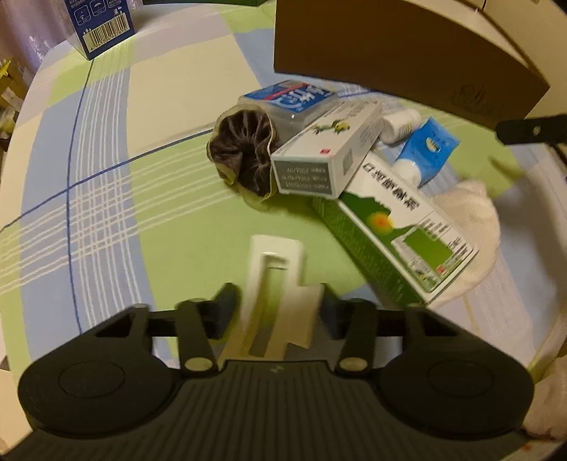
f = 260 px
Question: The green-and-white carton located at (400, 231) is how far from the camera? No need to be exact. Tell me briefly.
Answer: 14 cm, roughly.

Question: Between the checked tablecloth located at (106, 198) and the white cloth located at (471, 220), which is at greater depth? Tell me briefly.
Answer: The checked tablecloth is further.

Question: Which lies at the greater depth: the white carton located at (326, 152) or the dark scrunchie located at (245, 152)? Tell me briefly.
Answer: The dark scrunchie is deeper.

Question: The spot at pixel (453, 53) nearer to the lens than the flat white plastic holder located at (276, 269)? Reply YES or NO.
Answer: NO

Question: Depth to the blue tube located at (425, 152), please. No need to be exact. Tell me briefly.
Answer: Approximately 21 cm.

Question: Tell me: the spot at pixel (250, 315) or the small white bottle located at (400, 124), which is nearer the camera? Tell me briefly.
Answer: The spot at pixel (250, 315) is closest.

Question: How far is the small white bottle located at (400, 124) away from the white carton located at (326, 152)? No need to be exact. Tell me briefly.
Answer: 13 cm

